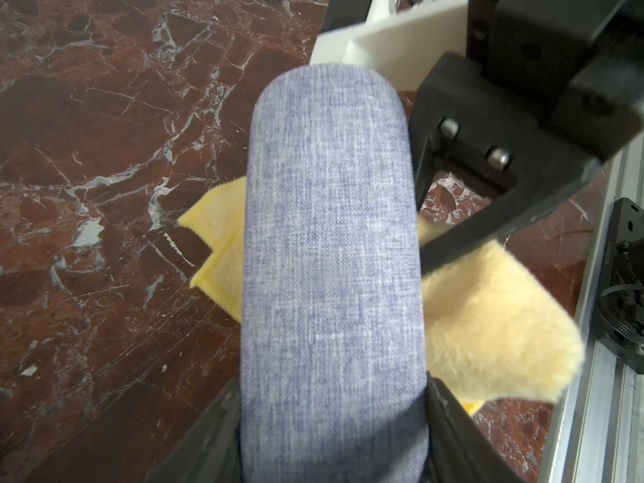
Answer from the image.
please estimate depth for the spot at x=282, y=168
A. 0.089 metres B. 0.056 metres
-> A
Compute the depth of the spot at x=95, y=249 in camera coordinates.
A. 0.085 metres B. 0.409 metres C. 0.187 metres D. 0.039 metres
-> C
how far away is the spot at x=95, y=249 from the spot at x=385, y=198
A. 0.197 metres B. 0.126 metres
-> A
